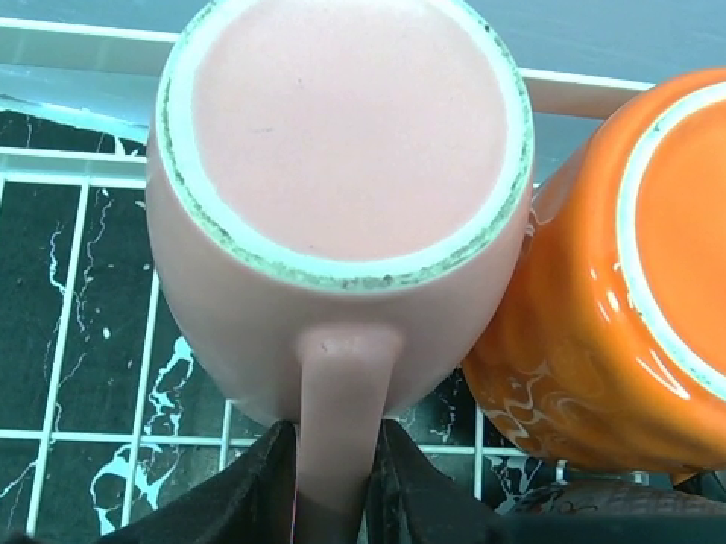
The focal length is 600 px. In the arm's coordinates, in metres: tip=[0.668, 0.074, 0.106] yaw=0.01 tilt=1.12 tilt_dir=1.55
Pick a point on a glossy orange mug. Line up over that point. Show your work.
Glossy orange mug: at (664, 335)
Spot straight below the gripper: (331, 430)
Gap right in the image ≈ 0.058 m
Gap up in the image ≈ 0.010 m
Image right, in the arm's axes = (cos(yaw), sin(yaw)) = (cos(0.01), sin(0.01)) = (1.000, 0.010)
Image up, in the arm's axes = (-sin(yaw), cos(yaw)) = (-0.010, 1.000)
Move = gap right × image right + gap up × image up = 0.058 × (1.000, 0.010) + 0.010 × (-0.010, 1.000) = (0.058, 0.011) m
Target = tip + move = (0.668, 0.074) + (0.058, 0.011) = (0.726, 0.085) m
Distance to move = √(0.058² + 0.011²) = 0.059 m
Lined up to begin with (within 0.02 m)? 0.059 ≥ 0.02, so no
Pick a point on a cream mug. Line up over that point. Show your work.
Cream mug: at (340, 152)
Spot straight below the gripper: (331, 430)
Gap right in the image ≈ -0.002 m
Gap up in the image ≈ 0.031 m
Image right, in the arm's axes = (cos(yaw), sin(yaw)) = (cos(0.01), sin(0.01)) = (1.000, 0.010)
Image up, in the arm's axes = (-sin(yaw), cos(yaw)) = (-0.010, 1.000)
Move = gap right × image right + gap up × image up = -0.002 × (1.000, 0.010) + 0.031 × (-0.010, 1.000) = (-0.002, 0.031) m
Target = tip + move = (0.668, 0.074) + (-0.002, 0.031) = (0.666, 0.105) m
Distance to move = √((-0.002)² + 0.031²) = 0.031 m
Lined up to begin with (within 0.02 m)? 0.031 ≥ 0.02, so no
